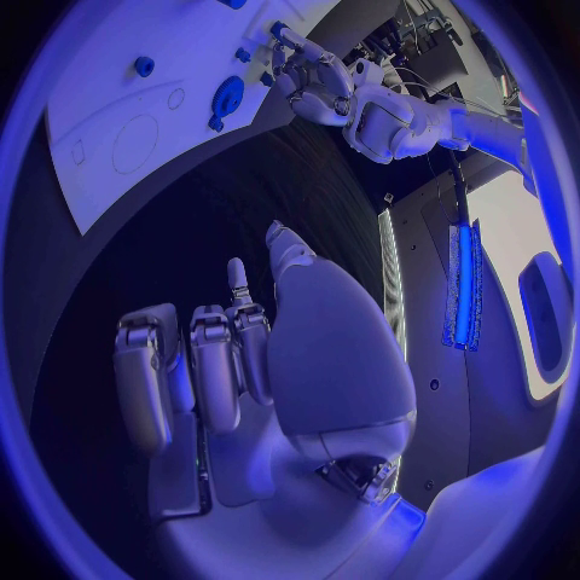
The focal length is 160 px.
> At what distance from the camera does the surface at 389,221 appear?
around 2.4 meters
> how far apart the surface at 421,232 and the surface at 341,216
around 1.4 meters
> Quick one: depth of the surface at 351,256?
around 1.3 meters
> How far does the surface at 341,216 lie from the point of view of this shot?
around 1.4 meters
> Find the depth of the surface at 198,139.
around 0.2 meters
